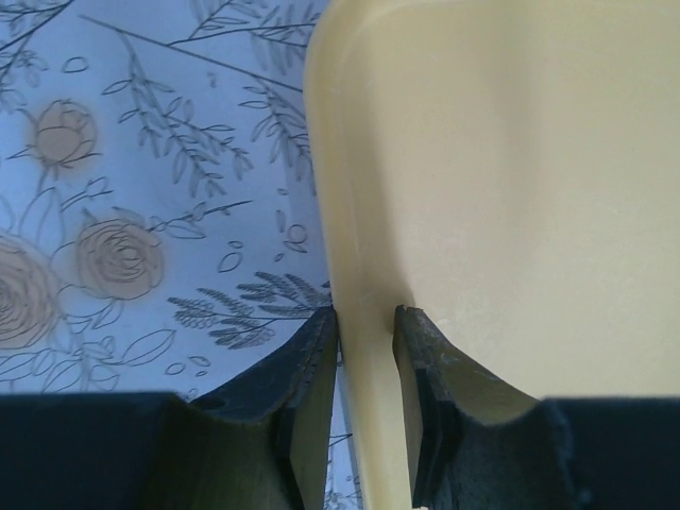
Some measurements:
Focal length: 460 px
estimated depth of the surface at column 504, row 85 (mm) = 135
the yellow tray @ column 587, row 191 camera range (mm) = 141
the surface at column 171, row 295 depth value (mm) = 152
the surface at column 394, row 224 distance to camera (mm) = 145
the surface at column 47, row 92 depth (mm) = 139
